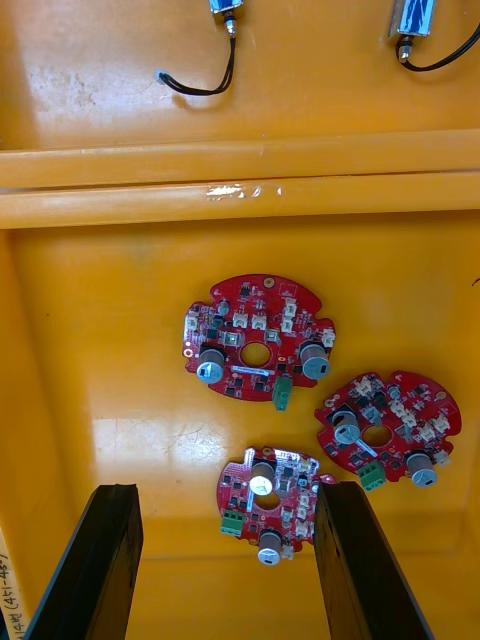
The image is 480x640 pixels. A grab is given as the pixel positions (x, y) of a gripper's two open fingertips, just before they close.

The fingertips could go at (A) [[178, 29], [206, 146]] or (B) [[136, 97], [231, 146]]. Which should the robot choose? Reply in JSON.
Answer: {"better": "A", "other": "slips"}

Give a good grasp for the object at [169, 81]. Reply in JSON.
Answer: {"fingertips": [[196, 59], [209, 124]]}

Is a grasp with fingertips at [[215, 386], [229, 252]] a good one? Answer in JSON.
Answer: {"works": true}

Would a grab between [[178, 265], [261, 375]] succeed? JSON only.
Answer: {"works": false, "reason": "slips"}

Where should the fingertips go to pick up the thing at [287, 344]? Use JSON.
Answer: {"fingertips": [[223, 393], [229, 259]]}

